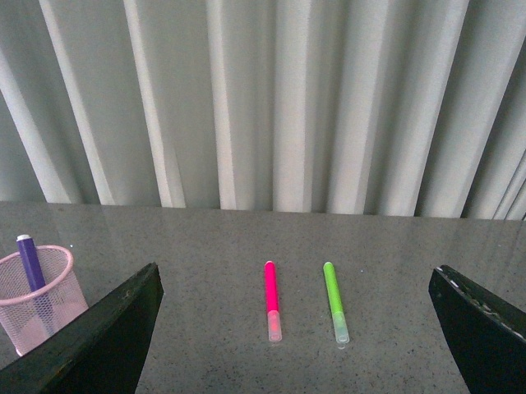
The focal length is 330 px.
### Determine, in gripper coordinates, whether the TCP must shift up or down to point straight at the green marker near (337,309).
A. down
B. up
A. down

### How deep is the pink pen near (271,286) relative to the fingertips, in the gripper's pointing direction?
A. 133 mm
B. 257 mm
B. 257 mm

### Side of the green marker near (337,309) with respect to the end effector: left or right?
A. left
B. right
B. right

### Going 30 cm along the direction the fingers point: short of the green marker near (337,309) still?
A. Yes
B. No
B. No

